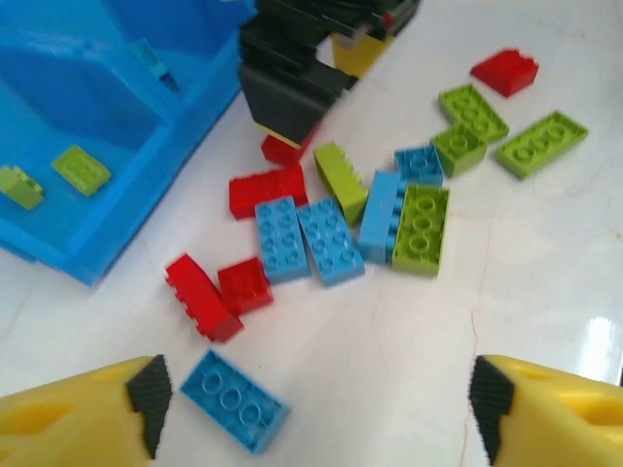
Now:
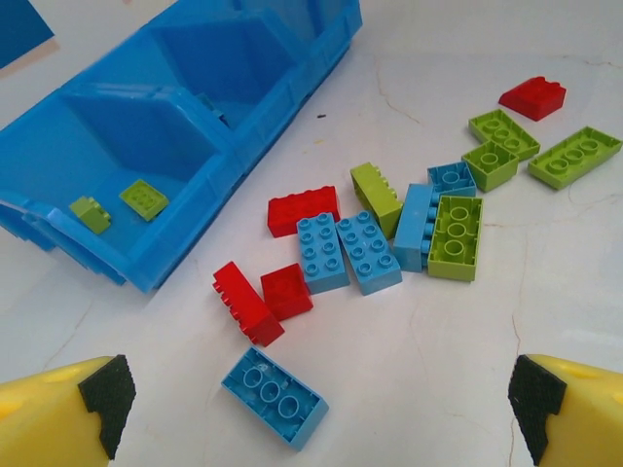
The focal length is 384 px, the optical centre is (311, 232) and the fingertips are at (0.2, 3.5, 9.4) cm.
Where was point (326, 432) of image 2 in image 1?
[288, 434]
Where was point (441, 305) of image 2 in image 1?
[403, 300]
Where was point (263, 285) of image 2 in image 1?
[220, 280]
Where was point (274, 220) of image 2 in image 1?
[233, 203]
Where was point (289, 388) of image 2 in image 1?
[250, 393]
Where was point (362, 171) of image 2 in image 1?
[325, 152]
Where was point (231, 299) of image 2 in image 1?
[185, 296]
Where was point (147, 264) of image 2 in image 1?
[89, 255]
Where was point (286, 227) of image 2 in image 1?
[245, 211]
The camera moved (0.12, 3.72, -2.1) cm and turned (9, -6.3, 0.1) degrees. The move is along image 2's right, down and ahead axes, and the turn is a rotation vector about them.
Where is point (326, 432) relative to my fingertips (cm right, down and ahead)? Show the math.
Same point in image 1: (288, 434)
Lens distortion: small
Corrected for the turn = (288, 434) rotated by (-9, 6.3, -0.1) degrees = (331, 519)
Disparity in y = 519 - 432 = 87 px
Pixels from centre = 519 - 232 = 287 px
Depth = (focal length · move down - pixels from centre · move ahead) / disparity = (384 · 3.72 - 287 · (-2.1)) / 87 = (1428.48 - (-602.7)) / 87 = 2031.18 / 87 = 23.3 cm
Right of the camera = (x - centre x) · depth / focal length = (326 - 311) · 23.3 / 384 = 0.9 cm
Down from the camera = (y - centre y) · depth / focal length = (432 - 232) · 23.3 / 384 = 12.1 cm
Offset = (right, down, depth) - fingertips = (0.9, 12.1, 23.3) - (0.2, 3.5, 9.4) = (0.7, 8.6, 13.9) cm
Between the fingers? no
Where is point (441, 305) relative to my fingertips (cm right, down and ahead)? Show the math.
Same point in image 1: (403, 300)
Lens distortion: small
Corrected for the turn = (403, 300) rotated by (-9, 6.3, -0.1) degrees = (454, 368)
Disparity in y = 368 - 305 = 63 px
Pixels from centre = 368 - 232 = 136 px
Depth = (focal length · move down - pixels from centre · move ahead) / disparity = (384 · 3.72 - 136 · (-2.1)) / 63 = (1428.48 - (-285.6)) / 63 = 1714.08 / 63 = 27.2 cm
Right of the camera = (x - centre x) · depth / focal length = (441 - 311) · 27.2 / 384 = 9.2 cm
Down from the camera = (y - centre y) · depth / focal length = (305 - 232) · 27.2 / 384 = 5.2 cm
Offset = (right, down, depth) - fingertips = (9.2, 5.2, 27.2) - (0.2, 3.5, 9.4) = (9.0, 1.7, 17.8) cm
Between the fingers? no
